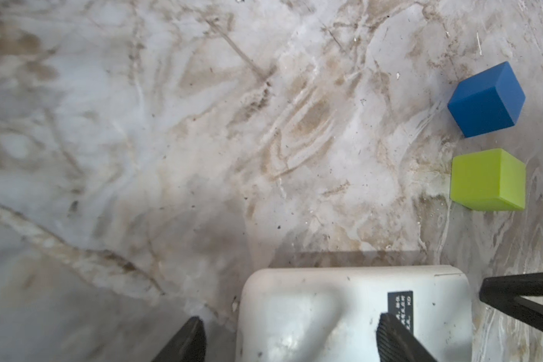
Q1. To center the gripper on the green cube at pixel column 487, row 180, go left or right?
A1. Right.

Q2. To center the gripper on the remote control at pixel column 325, row 322, go left or right?
A2. Right.

Q3. To center the gripper on the blue cube at pixel column 485, row 100, go left or right?
A3. Right.

Q4. Along the approach axis only, how far from the fingertips to the blue cube at pixel column 485, row 100? (Unit: centimetres)
A4. ~10.9 cm.

